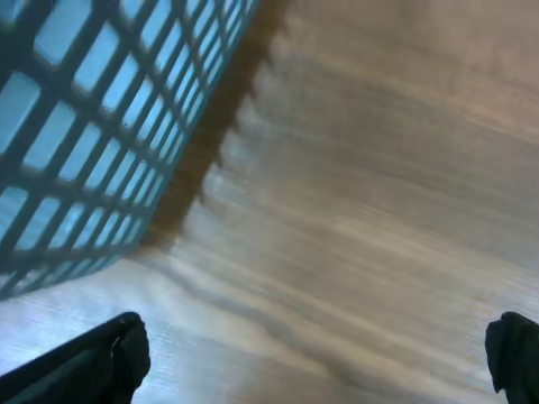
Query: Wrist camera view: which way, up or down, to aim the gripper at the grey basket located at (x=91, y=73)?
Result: Up
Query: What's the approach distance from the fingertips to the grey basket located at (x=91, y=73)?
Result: 9 cm
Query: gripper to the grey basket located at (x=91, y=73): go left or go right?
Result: Left
